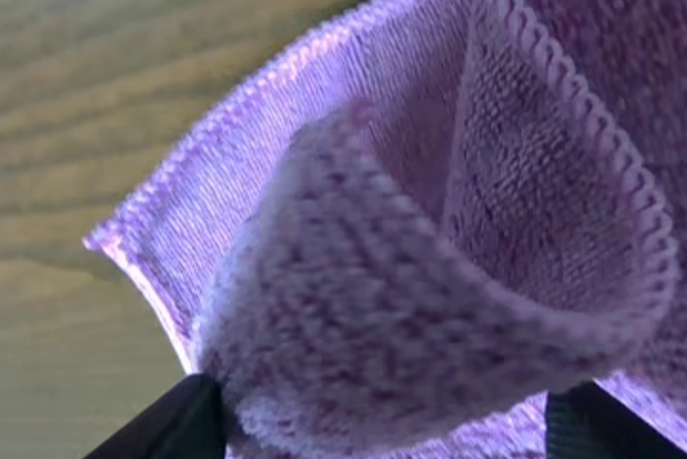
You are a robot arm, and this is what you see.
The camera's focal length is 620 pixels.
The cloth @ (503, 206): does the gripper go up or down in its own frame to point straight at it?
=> Up
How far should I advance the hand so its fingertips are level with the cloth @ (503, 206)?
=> 1.9cm
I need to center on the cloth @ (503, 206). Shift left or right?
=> Right
